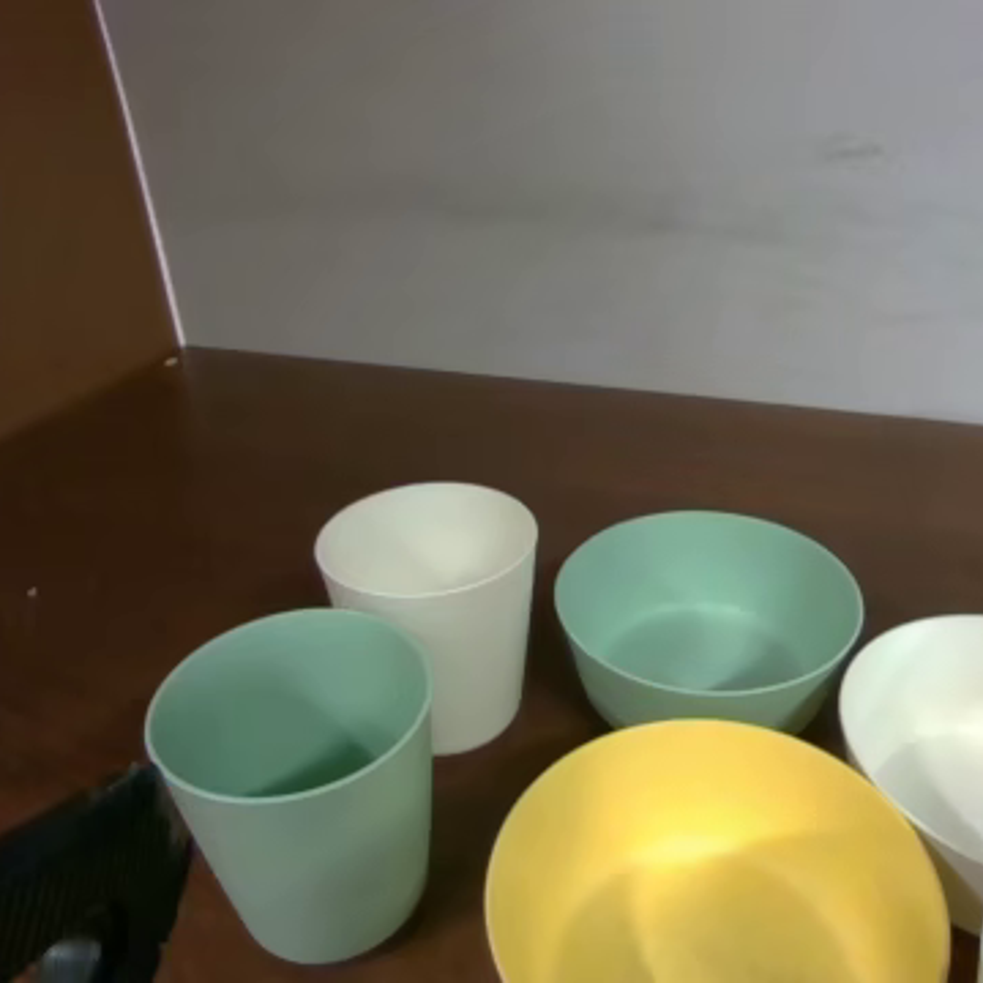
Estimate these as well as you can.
To reach the white bowl near (x=976, y=692), the yellow bowl near (x=708, y=861) would have to move horizontally in the image, toward the right.
Measured against the white bowl near (x=976, y=692), the teal bowl near (x=708, y=604) falls to the left in the image.
In image terms, the vertical direction the teal bowl near (x=708, y=604) must move to reach the yellow bowl near (x=708, y=861) is down.
